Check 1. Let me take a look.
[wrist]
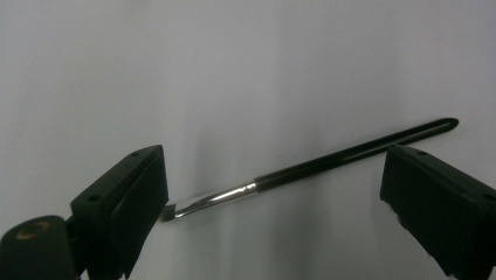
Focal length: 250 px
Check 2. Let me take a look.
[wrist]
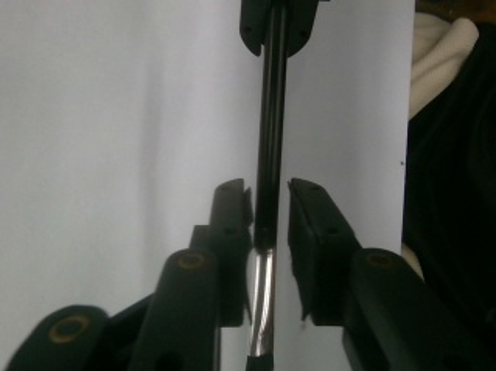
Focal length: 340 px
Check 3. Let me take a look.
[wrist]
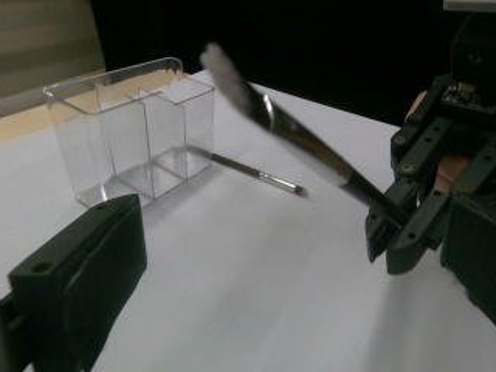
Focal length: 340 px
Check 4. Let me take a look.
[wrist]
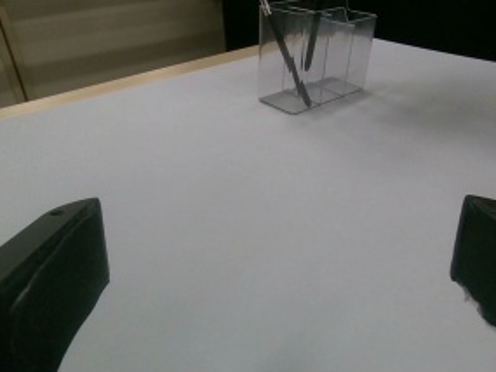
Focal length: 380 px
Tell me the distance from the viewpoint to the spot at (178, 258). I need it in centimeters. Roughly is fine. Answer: Approximately 23cm.
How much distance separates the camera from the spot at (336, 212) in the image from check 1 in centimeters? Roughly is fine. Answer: Approximately 12cm.
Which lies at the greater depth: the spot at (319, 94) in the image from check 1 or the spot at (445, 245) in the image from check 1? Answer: The spot at (319, 94) in the image from check 1.
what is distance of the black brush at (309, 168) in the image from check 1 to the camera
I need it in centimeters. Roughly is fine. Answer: Approximately 12cm.
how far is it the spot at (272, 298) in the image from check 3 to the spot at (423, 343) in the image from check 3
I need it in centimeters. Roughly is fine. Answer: Approximately 11cm.
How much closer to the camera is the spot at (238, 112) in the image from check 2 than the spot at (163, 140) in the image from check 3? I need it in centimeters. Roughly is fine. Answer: 10cm.
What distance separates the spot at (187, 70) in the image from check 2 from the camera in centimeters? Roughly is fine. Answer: Approximately 18cm.
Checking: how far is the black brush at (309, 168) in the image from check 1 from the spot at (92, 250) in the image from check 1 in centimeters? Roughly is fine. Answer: Approximately 9cm.
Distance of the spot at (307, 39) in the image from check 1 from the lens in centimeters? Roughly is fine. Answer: Approximately 14cm.
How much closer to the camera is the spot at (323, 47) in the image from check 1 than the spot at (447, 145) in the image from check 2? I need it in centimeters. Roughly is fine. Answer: 13cm.
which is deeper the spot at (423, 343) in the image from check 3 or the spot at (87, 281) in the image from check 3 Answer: The spot at (423, 343) in the image from check 3.
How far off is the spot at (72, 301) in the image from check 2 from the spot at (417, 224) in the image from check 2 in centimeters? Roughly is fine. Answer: Approximately 25cm.
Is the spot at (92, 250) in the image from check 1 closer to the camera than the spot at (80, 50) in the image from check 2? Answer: Yes.
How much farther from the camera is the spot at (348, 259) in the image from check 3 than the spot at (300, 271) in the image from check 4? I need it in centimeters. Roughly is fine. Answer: 5cm.
